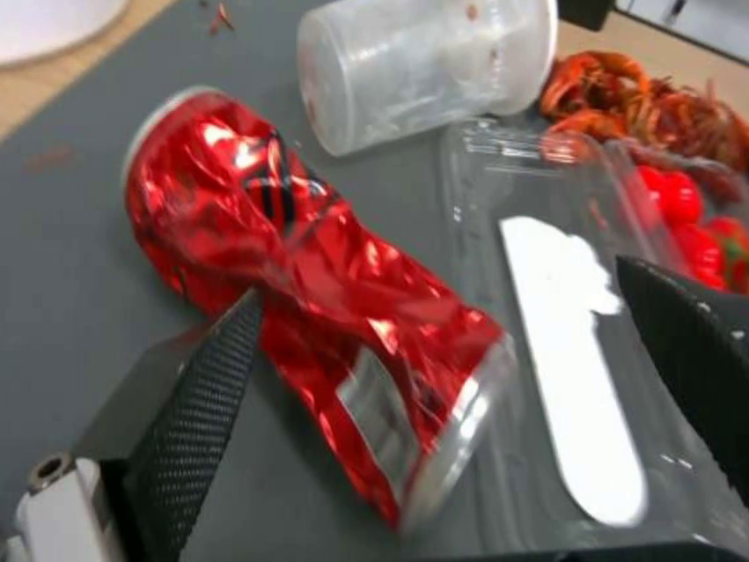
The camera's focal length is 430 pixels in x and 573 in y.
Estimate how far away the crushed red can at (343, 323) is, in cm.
12.3
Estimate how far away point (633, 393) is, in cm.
18.7
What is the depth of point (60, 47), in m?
0.234
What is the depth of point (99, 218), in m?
0.179
